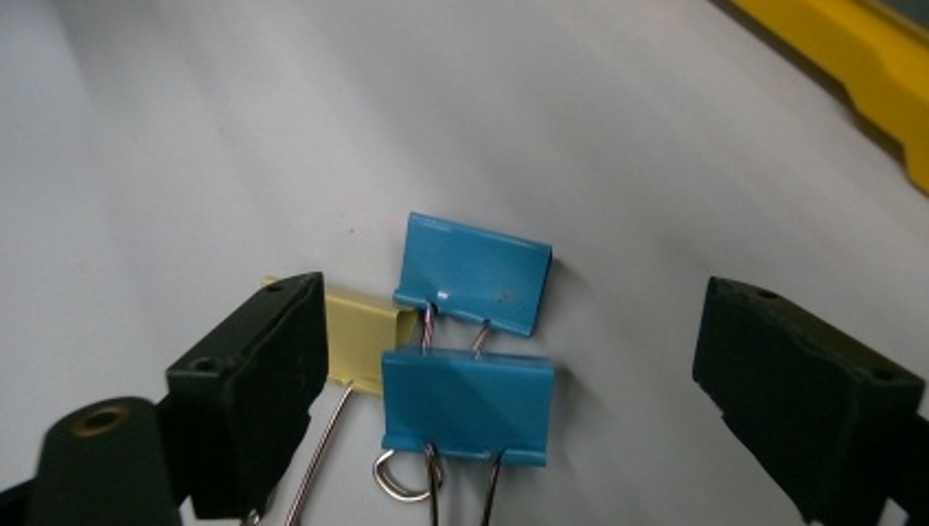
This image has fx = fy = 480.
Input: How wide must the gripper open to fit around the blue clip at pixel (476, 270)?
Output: Approx. 25mm
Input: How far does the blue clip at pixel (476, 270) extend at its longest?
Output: Approx. 40mm
